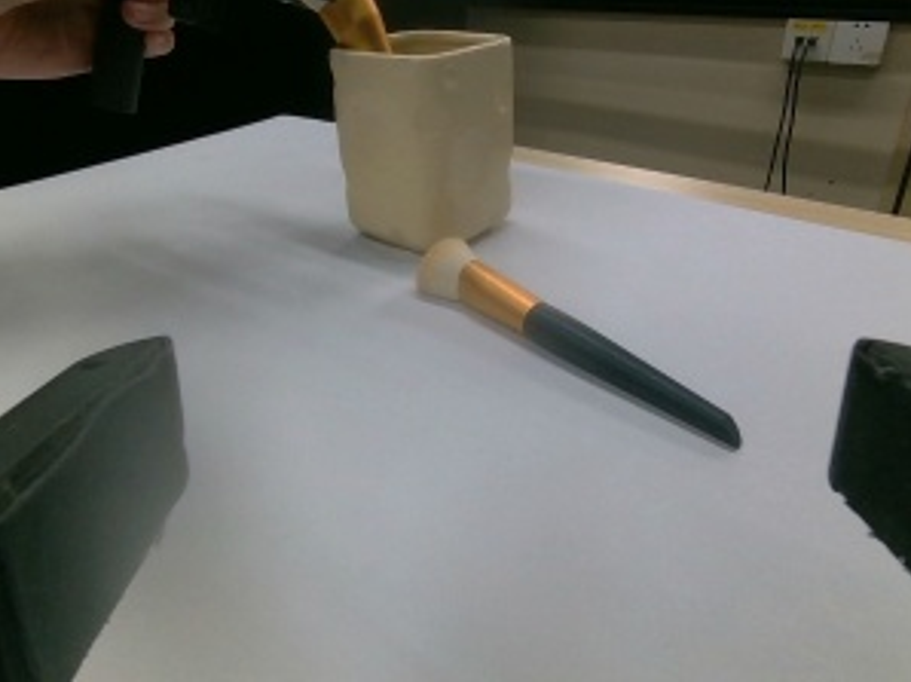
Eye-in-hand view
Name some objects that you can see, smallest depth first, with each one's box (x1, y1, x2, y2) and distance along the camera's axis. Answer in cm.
makeup brush: [416, 239, 740, 450], 32.0 cm
beige ceramic cup: [330, 31, 514, 251], 33.3 cm
white power outlet: [825, 21, 890, 67], 121.7 cm
white power outlet: [780, 18, 835, 64], 125.1 cm

